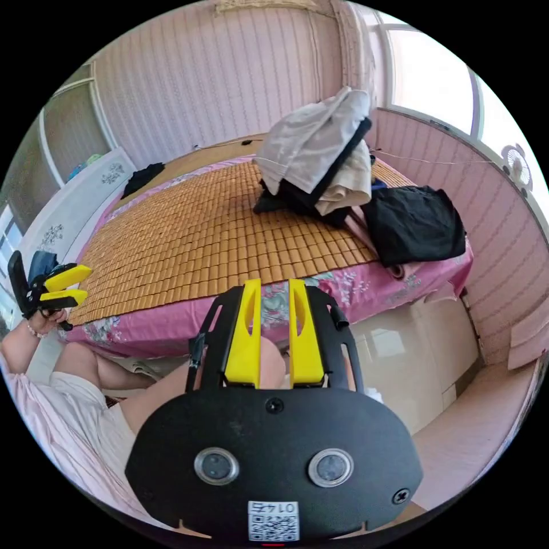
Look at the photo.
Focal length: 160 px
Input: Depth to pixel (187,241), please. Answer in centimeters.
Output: about 46.3 cm
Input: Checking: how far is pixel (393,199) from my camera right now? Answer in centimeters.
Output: about 34.8 cm
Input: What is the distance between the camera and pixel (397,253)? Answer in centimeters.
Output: about 30.0 cm
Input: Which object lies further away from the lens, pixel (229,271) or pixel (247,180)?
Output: pixel (247,180)
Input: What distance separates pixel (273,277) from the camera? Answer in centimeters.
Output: about 35.4 cm
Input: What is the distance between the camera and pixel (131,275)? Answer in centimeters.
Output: about 42.0 cm
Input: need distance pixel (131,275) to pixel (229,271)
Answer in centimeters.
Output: about 38.3 cm
